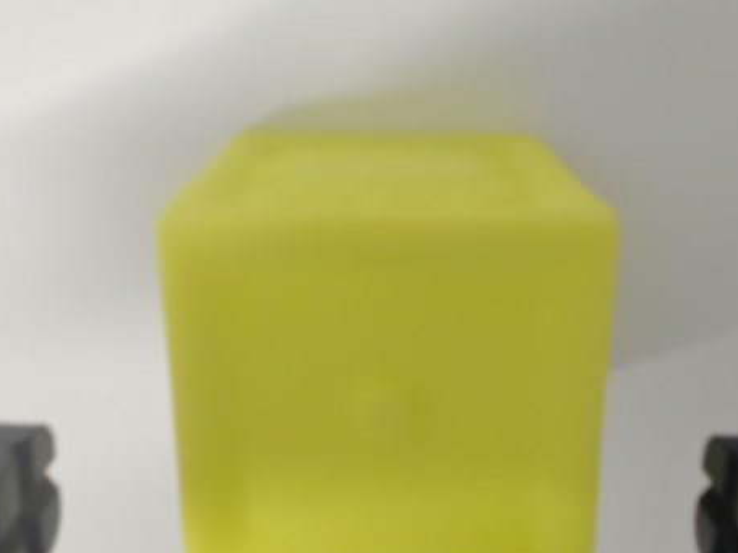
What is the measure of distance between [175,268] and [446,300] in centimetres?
3.1

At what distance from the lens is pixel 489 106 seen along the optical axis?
140mm

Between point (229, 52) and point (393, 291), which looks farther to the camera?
point (229, 52)

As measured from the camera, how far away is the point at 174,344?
0.317 feet

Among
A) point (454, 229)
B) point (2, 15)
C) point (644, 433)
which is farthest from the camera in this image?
point (644, 433)

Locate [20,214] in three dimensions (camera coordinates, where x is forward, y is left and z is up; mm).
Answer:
(149, 62, 11)

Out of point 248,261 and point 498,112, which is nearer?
point 248,261

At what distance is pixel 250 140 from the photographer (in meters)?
0.14

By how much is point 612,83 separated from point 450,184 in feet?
0.15

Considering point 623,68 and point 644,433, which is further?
point 644,433

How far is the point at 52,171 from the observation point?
14.6cm

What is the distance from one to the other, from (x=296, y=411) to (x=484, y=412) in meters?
0.02

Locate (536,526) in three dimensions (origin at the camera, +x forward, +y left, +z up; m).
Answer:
(0.104, -0.021, -0.031)

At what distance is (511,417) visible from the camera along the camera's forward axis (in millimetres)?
98

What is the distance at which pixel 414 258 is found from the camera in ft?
0.30

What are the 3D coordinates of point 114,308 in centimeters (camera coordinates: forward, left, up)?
(15.4, 4.7, -0.6)

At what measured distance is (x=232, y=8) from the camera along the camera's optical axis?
13.5 centimetres

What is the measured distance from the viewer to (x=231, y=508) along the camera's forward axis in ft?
0.34

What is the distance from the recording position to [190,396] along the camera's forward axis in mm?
98

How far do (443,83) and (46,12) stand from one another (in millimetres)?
67

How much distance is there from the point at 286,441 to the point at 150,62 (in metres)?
0.07

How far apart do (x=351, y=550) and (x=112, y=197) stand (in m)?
0.08

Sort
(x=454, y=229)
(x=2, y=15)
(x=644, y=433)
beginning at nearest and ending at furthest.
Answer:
(x=454, y=229) < (x=2, y=15) < (x=644, y=433)
